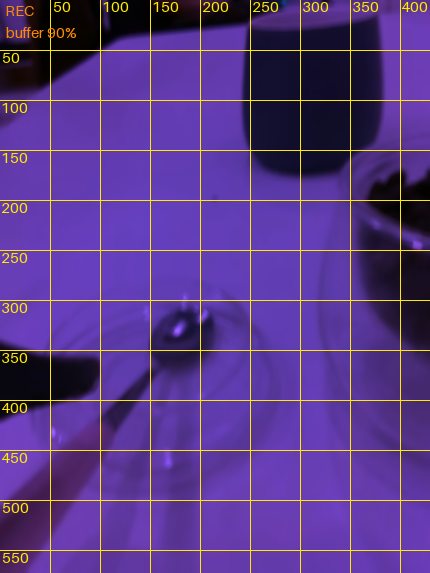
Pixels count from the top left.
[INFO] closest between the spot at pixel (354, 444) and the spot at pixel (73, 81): the spot at pixel (354, 444)
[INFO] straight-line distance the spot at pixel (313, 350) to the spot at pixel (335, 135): 18 cm
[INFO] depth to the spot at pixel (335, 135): 34 cm
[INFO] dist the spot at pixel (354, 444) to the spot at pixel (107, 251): 18 cm
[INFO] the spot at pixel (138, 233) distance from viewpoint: 31 cm
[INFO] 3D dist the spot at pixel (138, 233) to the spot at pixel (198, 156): 12 cm
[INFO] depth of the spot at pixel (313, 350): 21 cm
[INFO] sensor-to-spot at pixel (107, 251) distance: 30 cm
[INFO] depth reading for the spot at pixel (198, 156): 41 cm
